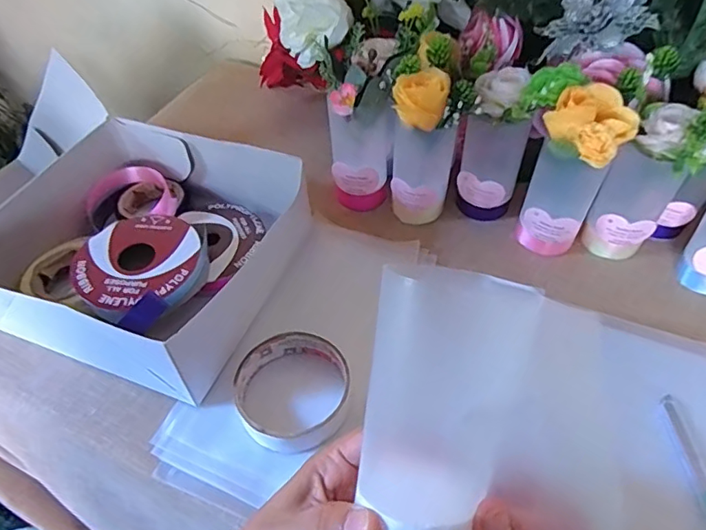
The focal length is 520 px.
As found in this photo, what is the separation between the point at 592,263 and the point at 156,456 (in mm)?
383

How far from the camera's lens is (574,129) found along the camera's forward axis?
37.7 centimetres

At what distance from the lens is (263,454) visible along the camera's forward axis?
35.2cm

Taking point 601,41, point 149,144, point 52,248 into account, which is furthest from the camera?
point 149,144

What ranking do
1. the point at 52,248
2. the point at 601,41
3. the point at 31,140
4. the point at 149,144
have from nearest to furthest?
1. the point at 601,41
2. the point at 52,248
3. the point at 149,144
4. the point at 31,140

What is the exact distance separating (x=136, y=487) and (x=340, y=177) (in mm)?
299

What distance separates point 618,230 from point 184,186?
402 millimetres

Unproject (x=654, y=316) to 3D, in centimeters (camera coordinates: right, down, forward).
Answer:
(24.4, 4.2, 42.2)

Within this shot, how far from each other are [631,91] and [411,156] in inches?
6.85

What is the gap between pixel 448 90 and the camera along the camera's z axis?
40.0cm

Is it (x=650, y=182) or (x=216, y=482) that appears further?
(x=650, y=182)

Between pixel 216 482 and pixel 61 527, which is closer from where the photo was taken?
pixel 216 482

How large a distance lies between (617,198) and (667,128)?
0.254 feet

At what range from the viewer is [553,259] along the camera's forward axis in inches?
18.25

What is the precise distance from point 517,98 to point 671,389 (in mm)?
244

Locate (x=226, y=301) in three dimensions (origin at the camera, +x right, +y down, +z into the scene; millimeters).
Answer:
(-86, 25, 352)

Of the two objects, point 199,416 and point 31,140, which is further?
point 31,140

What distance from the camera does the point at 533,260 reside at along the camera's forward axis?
18.25 inches

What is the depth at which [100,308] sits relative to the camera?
1.279ft

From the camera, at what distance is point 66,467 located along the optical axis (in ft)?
1.30

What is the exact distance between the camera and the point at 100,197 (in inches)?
19.34

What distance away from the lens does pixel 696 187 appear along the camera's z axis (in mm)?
420

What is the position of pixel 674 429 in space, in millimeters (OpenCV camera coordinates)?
(218, 111, 353)
